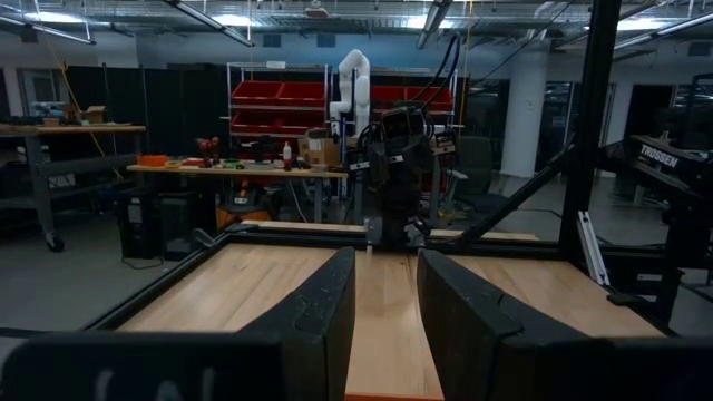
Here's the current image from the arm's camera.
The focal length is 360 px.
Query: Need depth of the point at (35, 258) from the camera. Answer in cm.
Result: 283.4 cm
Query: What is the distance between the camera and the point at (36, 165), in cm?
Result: 299.1 cm
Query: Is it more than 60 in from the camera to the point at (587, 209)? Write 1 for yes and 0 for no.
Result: 0
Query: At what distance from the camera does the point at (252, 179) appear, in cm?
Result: 321.0 cm
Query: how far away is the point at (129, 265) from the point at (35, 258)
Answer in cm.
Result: 77.8 cm
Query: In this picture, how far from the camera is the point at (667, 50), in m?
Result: 4.730 m
